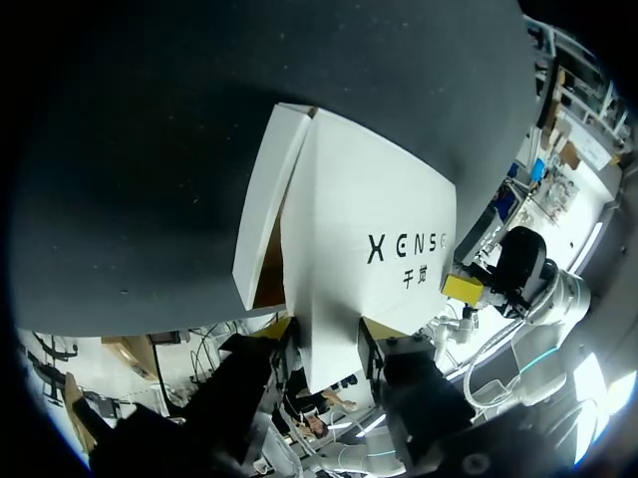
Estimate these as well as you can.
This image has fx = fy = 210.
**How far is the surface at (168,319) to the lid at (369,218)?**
roughly 20.9 centimetres

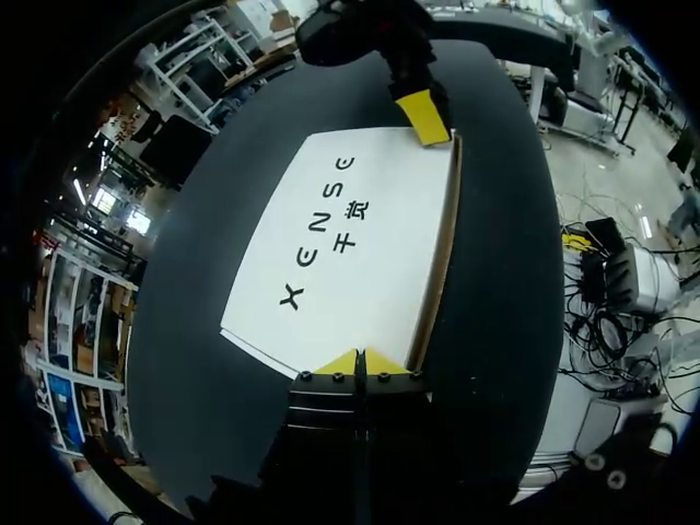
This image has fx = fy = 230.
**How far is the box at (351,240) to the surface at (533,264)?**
roughly 13.4 centimetres

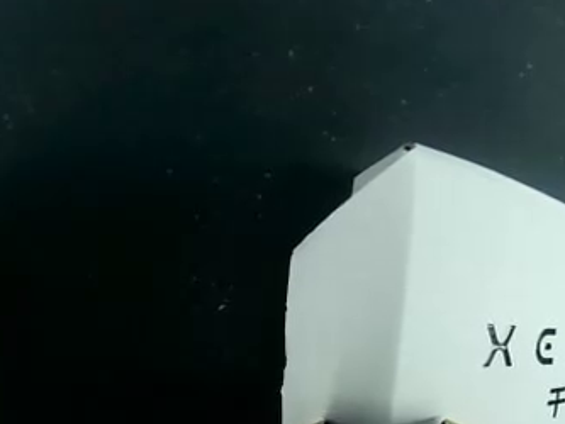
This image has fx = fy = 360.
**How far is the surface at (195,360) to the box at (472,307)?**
roughly 10.1 centimetres

